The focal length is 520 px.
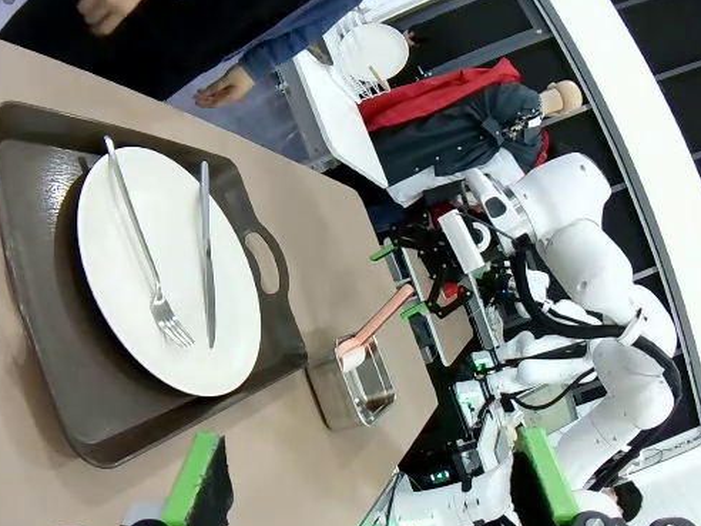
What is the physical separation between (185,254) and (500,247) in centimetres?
39.5

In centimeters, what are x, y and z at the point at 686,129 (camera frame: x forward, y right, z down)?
(384.0, 296.6, -124.7)

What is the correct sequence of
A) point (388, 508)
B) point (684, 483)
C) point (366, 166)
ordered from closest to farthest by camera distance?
point (388, 508), point (366, 166), point (684, 483)

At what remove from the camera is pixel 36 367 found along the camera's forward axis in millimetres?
313

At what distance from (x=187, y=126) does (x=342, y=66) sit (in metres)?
1.205

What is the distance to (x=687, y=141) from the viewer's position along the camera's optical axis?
12.607 ft

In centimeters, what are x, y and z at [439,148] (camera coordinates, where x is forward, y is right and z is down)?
(202.7, 35.4, -46.0)

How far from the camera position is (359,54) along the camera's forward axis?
1.720m

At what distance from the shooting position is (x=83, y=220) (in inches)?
14.96

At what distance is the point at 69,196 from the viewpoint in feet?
1.319

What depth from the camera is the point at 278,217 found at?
79.4cm

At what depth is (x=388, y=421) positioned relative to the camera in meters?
0.884

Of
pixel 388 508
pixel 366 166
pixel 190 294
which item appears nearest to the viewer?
pixel 190 294

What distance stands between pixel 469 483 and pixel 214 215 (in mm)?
852

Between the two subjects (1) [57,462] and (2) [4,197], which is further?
(2) [4,197]

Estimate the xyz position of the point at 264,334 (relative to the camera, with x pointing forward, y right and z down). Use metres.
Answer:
(0.615, -0.104, 0.085)

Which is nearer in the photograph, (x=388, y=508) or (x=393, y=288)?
(x=388, y=508)

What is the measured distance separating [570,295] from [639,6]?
183.45 inches

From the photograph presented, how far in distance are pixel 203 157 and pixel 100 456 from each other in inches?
15.37

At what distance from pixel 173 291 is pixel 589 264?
1.680 ft

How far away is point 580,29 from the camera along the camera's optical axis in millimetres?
4054

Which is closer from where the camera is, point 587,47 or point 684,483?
point 684,483

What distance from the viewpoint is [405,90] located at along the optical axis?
2061 millimetres
